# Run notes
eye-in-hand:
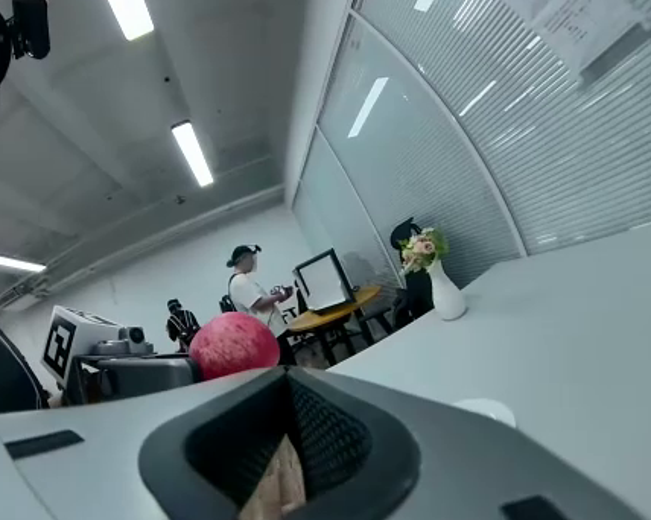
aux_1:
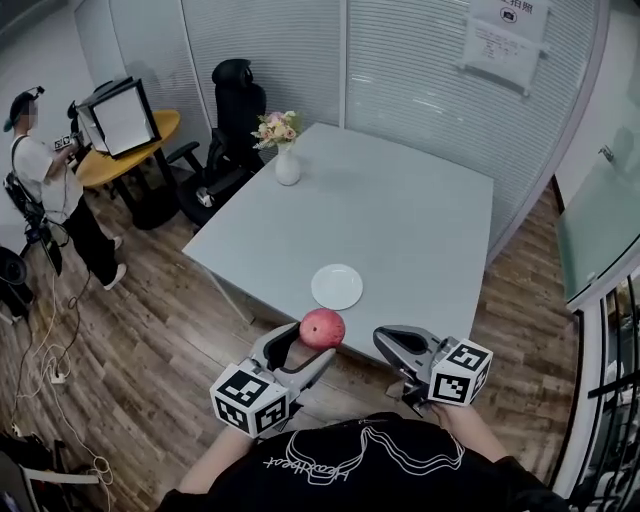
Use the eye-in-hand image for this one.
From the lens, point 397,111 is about 1.21 m away.
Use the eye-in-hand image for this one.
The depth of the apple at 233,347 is 0.15 m.
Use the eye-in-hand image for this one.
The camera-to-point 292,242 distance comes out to 4.15 m.
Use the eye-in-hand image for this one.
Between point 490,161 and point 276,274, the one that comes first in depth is point 490,161.
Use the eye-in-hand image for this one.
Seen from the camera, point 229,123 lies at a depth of 3.00 m.
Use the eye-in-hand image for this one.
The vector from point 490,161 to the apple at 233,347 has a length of 1.20 m.
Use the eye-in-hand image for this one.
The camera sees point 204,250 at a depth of 3.81 m.
